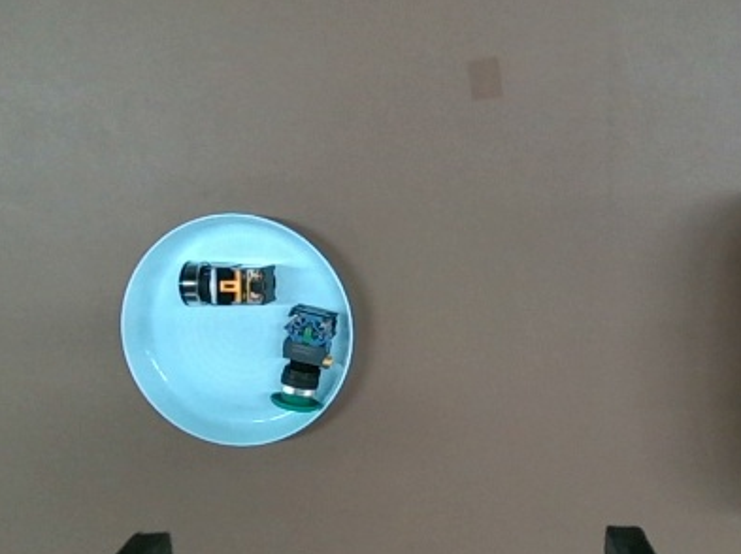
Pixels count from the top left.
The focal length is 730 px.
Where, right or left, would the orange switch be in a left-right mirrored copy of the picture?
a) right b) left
a
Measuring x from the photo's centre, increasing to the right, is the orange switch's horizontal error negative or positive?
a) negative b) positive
a
